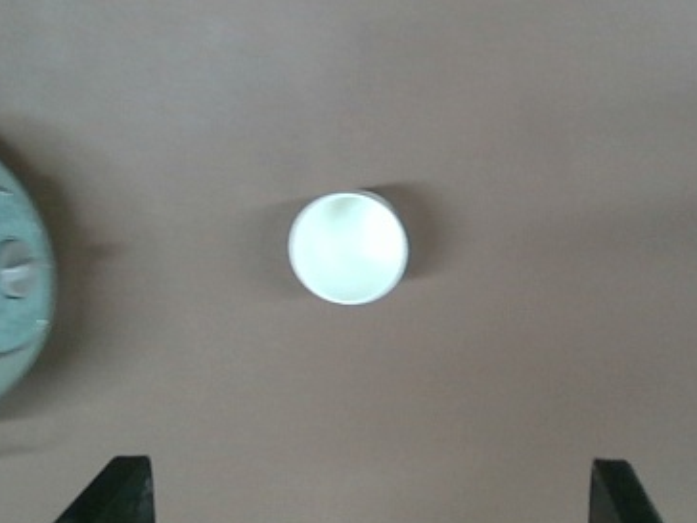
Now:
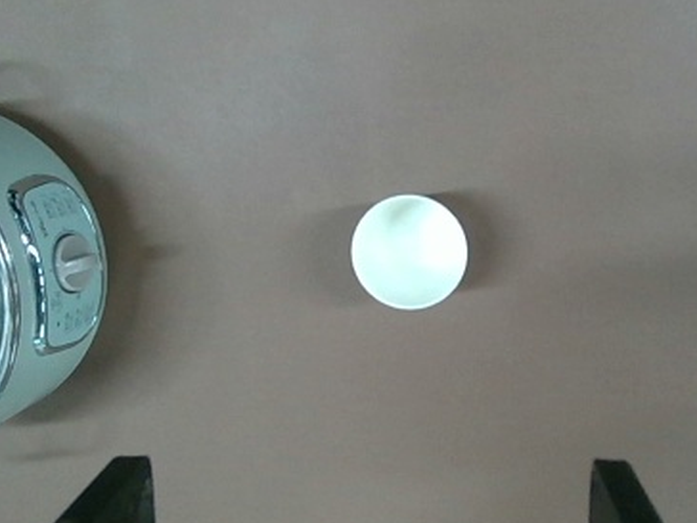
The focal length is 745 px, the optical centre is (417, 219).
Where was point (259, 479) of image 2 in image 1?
[215, 468]
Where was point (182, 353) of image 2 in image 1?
[134, 349]
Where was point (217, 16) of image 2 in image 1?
[151, 13]
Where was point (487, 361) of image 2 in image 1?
[433, 346]
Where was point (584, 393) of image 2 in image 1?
[528, 374]
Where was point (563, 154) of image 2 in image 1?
[501, 144]
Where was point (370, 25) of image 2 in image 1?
[306, 20]
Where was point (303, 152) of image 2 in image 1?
[244, 148]
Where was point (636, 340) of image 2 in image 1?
[576, 321]
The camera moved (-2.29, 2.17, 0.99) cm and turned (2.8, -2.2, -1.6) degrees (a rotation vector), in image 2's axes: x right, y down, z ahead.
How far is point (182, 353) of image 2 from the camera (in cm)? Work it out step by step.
In image 1: (134, 349)
Lens distortion: small
With the camera's turn undone = (134, 349) rotated by (-2.8, 2.2, 1.6) degrees = (160, 377)
Disparity in y = 377 - 353 = 24 px
Pixels from centre = 377 - 219 = 158 px
Depth = (focal length * move down - pixels from centre * move ahead) / disparity = (745 * 2.17 - 158 * 0.99) / 24 = (1616.65 - 156.42) / 24 = 1460.23 / 24 = 60.8 cm
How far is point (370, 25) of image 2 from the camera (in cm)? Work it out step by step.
In image 1: (306, 20)
Lens distortion: small
With the camera's turn undone = (306, 20) rotated by (-2.8, 2.2, 1.6) degrees = (341, 57)
Disparity in y = 57 - 25 = 32 px
Pixels from centre = 57 - 219 = -162 px
Depth = (focal length * move down - pixels from centre * move ahead) / disparity = (745 * 2.17 - (-162) * 0.99) / 32 = (1616.65 - (-160.38)) / 32 = 1777.03 / 32 = 55.5 cm
